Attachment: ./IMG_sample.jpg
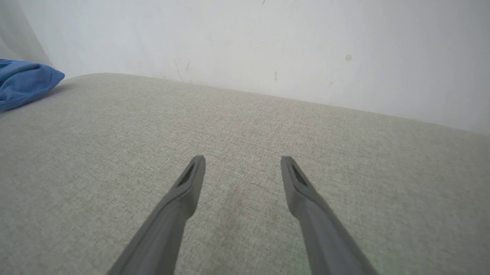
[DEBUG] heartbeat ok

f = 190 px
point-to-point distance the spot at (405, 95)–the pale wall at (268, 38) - 26 cm
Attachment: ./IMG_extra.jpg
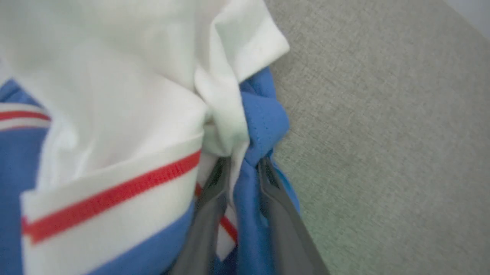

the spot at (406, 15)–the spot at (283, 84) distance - 12 cm
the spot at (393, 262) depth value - 11 cm
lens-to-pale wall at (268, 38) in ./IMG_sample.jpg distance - 35 cm
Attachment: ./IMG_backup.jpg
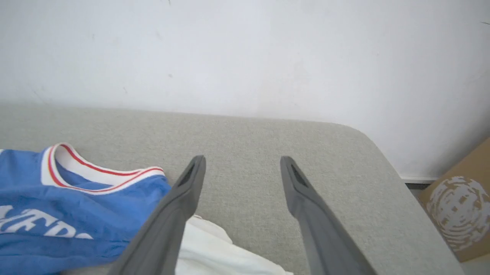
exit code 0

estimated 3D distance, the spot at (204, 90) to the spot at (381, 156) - 42 cm
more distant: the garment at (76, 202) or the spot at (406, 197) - the spot at (406, 197)
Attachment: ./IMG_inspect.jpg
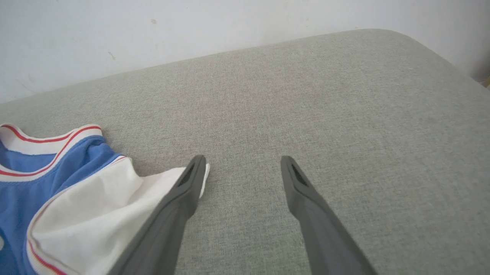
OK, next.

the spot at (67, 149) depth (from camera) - 19 cm
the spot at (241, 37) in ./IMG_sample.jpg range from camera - 38 cm
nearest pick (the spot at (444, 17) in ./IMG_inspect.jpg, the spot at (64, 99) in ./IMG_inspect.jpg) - the spot at (64, 99) in ./IMG_inspect.jpg
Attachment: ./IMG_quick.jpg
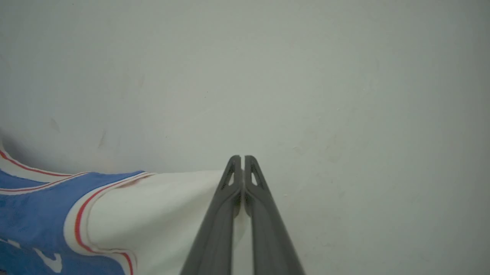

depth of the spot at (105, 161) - 22 cm
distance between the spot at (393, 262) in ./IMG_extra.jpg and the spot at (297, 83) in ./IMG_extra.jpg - 12 cm
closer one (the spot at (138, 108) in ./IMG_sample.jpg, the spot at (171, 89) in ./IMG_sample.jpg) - the spot at (138, 108) in ./IMG_sample.jpg
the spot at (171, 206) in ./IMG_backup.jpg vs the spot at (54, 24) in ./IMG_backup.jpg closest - the spot at (171, 206) in ./IMG_backup.jpg
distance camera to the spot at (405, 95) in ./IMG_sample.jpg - 31 cm
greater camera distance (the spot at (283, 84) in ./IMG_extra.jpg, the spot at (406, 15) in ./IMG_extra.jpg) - the spot at (406, 15) in ./IMG_extra.jpg
